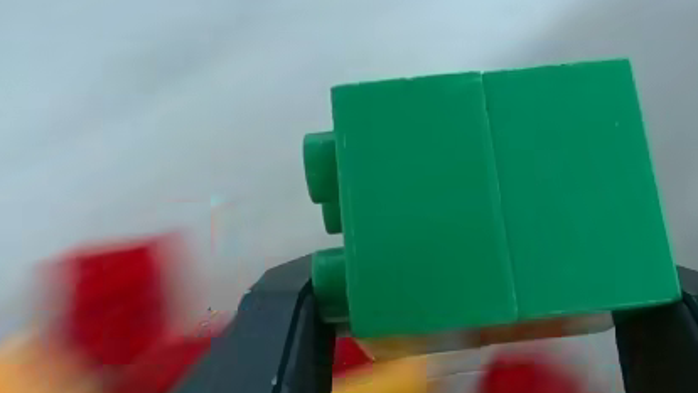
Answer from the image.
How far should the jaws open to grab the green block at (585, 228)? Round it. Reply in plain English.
About 0.02 m, judging by the image.
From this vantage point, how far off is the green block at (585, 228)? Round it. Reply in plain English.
Close to 0.08 m.
